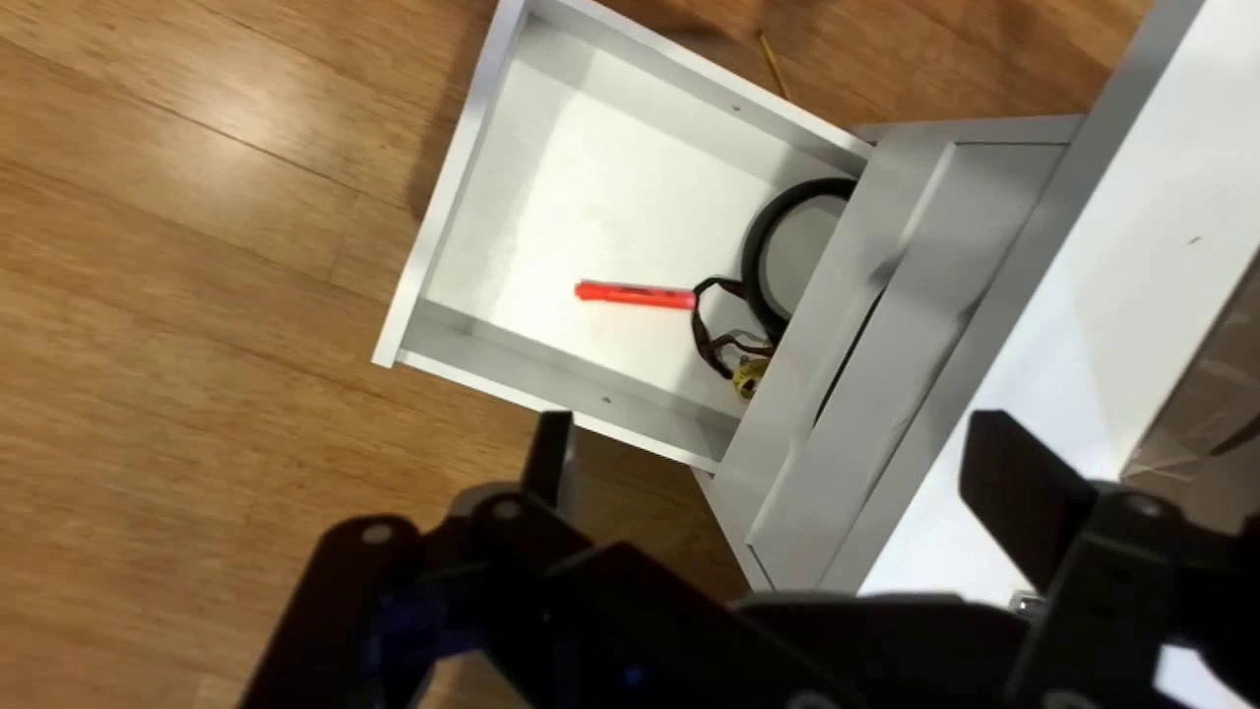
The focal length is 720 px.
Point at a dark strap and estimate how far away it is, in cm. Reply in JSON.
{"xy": [704, 339], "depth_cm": 74.5}
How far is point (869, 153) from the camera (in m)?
0.593
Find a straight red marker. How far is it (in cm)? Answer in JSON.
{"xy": [635, 294], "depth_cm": 72.5}
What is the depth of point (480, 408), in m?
1.108
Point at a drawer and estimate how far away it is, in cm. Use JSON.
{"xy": [591, 217], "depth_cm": 70.4}
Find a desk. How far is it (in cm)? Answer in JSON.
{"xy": [1102, 355], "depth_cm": 36.5}
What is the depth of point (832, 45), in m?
1.019
